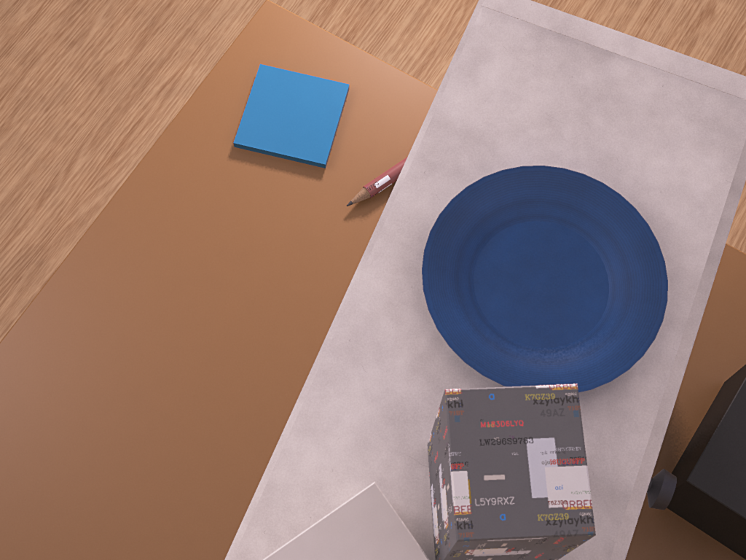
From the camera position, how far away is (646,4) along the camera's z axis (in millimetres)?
2023

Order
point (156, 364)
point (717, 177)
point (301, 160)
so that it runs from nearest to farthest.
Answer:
point (717, 177) < point (156, 364) < point (301, 160)

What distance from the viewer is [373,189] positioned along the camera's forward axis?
1063 mm

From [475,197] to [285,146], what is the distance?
0.445 meters

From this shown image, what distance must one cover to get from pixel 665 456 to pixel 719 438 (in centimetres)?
9.8

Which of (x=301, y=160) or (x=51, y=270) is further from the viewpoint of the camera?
(x=51, y=270)

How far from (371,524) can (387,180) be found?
1.783ft

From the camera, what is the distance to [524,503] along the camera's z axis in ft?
1.630

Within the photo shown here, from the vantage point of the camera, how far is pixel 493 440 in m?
0.507

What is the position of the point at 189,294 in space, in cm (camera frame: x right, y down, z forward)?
(-17.7, 1.4, 103.2)

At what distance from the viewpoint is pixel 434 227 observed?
664mm

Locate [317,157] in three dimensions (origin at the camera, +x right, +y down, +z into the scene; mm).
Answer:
(-56, -124, 1079)

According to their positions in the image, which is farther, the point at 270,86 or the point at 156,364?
the point at 270,86

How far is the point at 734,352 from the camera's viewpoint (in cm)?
102.3

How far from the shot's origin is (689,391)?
3.306 feet

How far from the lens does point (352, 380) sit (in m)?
0.644

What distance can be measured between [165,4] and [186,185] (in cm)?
103.6
